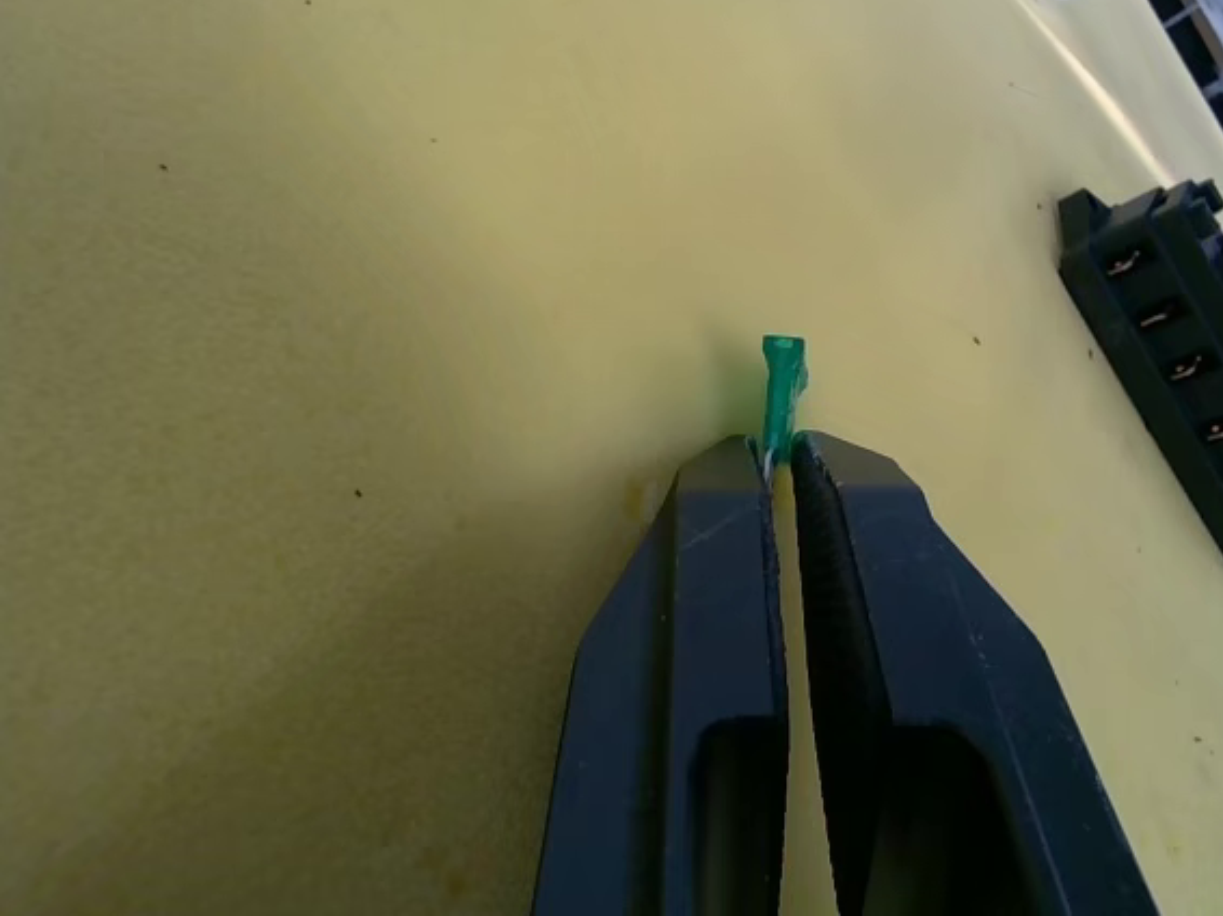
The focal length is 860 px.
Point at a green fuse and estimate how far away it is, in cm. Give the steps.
Location: (778, 376)
Endpoints: (781, 461), (786, 336)
Span in the image = √((786 - 781)² + (461 - 336)²) = 125 px
Physical span ≈ 1.5 cm
Distance = focal length × physical span / span in the image = 860 × 1.5 / 125 = 10.3 cm
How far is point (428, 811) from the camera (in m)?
0.067
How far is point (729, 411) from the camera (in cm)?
10.7
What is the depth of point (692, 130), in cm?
12.8
